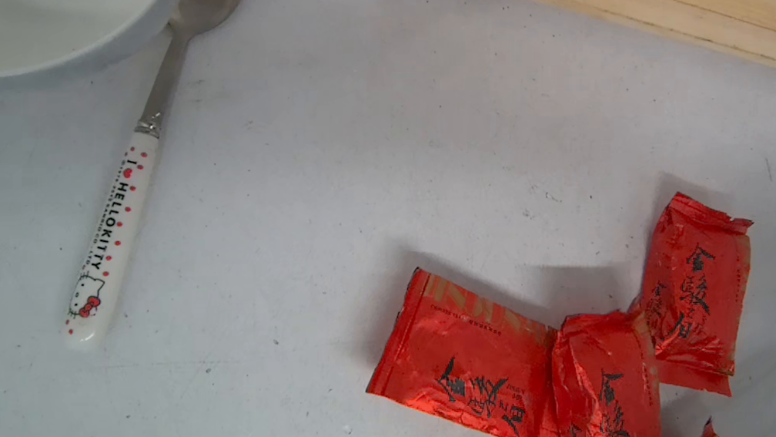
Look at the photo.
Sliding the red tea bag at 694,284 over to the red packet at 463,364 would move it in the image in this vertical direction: down.
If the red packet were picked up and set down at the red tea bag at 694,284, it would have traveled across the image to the right.
